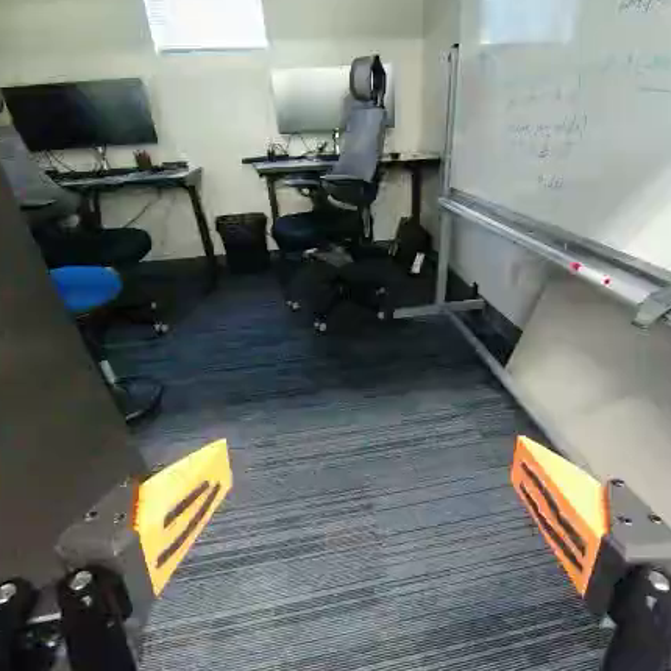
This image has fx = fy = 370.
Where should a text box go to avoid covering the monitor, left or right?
Right

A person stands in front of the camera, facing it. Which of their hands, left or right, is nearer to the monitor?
Right

